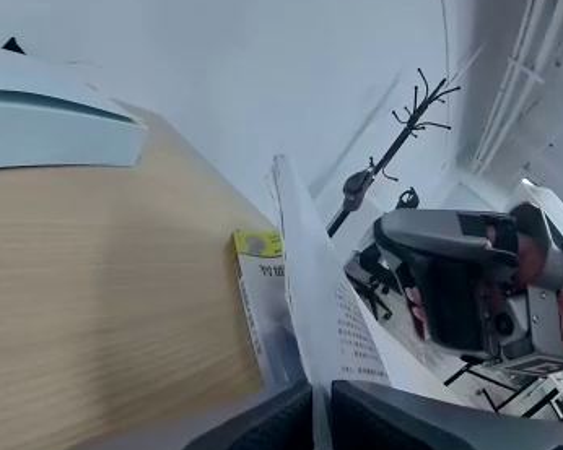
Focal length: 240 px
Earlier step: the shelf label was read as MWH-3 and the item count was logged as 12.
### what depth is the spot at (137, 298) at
It's roughly 151 mm from the lens.

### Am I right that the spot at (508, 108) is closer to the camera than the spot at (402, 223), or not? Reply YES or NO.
NO.

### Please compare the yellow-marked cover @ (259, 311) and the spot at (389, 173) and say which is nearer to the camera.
Should be the yellow-marked cover @ (259, 311).

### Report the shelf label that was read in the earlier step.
MWH-3

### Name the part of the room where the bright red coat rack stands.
The coat rack is black, not red, and it stands in the background near the white wall.

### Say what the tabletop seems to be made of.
The tabletop seems to be made of light-coloured wood or a wood-look laminate.

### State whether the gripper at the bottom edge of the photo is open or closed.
Closed, or nearly so

